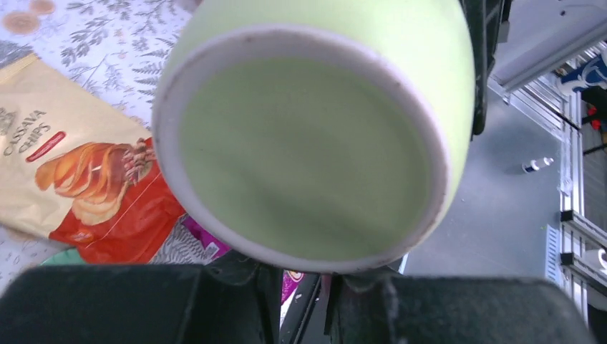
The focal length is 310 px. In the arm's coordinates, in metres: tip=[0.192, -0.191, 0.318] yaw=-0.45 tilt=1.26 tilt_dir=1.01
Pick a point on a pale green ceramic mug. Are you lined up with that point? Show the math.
Pale green ceramic mug: pixel (313, 105)
Where the gripper would land if it went straight down: (300, 214)
Gap right in the picture: about -0.026 m (measured parallel to the ground, though from here the point appears right of the landing spot)
Gap up in the picture: about 0.002 m
Picture right, in the arm's axes = (cos(yaw), sin(yaw)) = (cos(-0.45), sin(-0.45)) = (0.900, -0.435)
Picture up, in the arm's axes = (-sin(yaw), cos(yaw)) = (0.435, 0.900)
Move = gap right * picture right + gap up * picture up = -0.026 * (0.900, -0.435) + 0.002 * (0.435, 0.900) = (-0.023, 0.013) m
Goal = tip + move = (0.192, -0.191) + (-0.023, 0.013) = (0.169, -0.178) m
Length of the move = sqrt((-0.023)^2 + 0.013^2) = 0.026 m
Lined up (within 0.02 m)? 0.026 >= 0.02, so no
